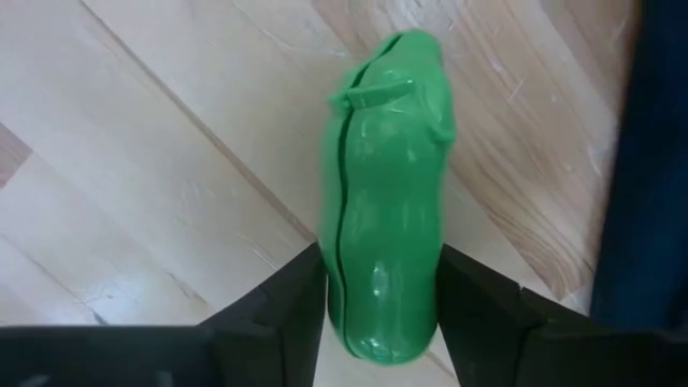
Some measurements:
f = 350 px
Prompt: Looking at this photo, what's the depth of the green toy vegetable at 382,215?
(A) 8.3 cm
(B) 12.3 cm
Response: A

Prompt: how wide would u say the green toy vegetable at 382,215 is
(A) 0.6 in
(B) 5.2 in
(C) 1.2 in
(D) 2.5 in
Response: C

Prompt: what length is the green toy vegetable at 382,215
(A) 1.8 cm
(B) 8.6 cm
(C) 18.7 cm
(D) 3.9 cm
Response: B

